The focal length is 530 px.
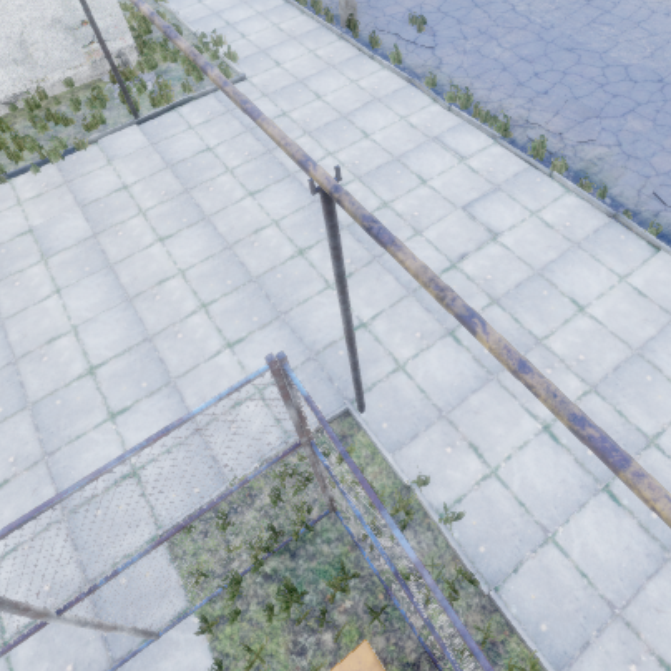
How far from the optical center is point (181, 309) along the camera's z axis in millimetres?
9442

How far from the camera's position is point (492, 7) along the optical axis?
14.0 metres

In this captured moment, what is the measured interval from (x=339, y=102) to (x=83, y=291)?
7.09 meters

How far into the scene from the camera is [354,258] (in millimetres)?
9627

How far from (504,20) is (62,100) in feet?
39.5

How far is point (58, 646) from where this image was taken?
23.0 ft

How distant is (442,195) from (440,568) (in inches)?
260

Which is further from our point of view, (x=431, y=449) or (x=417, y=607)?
(x=431, y=449)

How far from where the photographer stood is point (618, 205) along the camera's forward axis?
961 centimetres

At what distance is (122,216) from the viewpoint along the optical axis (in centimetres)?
1086

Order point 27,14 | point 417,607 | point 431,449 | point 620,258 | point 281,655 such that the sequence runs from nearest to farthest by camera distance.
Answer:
point 417,607
point 281,655
point 431,449
point 620,258
point 27,14

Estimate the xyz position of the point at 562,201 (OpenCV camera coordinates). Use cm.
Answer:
(440, -261, 980)

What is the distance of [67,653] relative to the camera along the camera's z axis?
696cm

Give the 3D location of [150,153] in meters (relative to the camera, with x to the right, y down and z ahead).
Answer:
(-4.18, -4.17, 11.82)

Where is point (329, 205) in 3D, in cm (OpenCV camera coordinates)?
(-4, -113, 444)

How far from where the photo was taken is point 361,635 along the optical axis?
6665 mm

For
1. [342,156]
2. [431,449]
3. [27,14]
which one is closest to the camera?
[431,449]

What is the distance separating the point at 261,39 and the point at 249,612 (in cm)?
1381

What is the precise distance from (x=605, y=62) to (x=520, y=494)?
35.8ft

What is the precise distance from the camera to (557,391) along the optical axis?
305cm

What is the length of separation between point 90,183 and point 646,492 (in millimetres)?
11924

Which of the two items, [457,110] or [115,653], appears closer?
[115,653]

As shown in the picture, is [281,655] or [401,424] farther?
[401,424]
